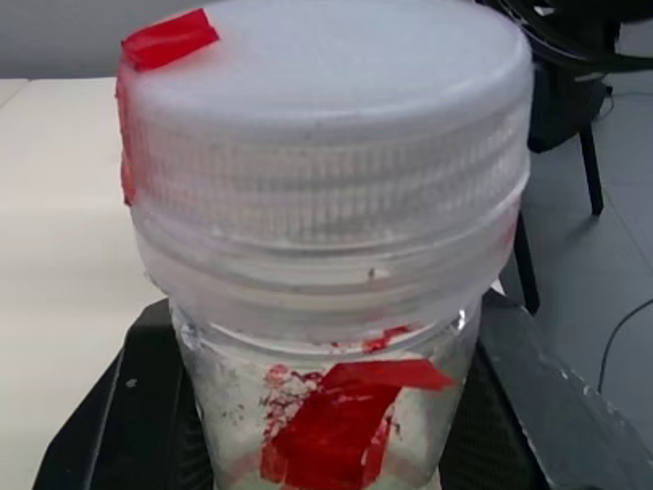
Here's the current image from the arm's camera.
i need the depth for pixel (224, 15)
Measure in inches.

Approximately 3 in.

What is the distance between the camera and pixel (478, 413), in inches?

3 in, roughly.

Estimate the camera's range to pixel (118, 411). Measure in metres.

Close to 0.06 m.

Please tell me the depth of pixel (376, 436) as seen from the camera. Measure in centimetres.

Around 6 cm.

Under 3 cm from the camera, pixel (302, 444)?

No.

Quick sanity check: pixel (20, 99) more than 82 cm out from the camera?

No.

